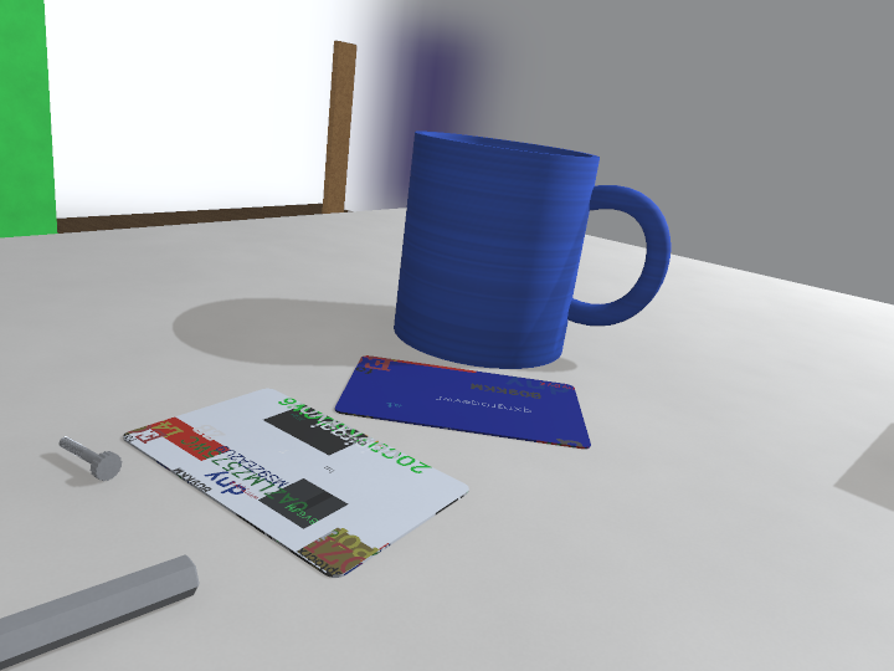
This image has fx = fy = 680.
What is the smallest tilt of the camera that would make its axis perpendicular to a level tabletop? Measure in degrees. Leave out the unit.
71
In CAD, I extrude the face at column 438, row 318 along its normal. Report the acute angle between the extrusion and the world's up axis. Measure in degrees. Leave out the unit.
90
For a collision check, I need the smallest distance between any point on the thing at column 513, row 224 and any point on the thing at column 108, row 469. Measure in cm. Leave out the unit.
13.8
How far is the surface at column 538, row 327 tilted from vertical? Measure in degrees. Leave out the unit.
0
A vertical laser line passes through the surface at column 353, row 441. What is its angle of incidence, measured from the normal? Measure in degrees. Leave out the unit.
0
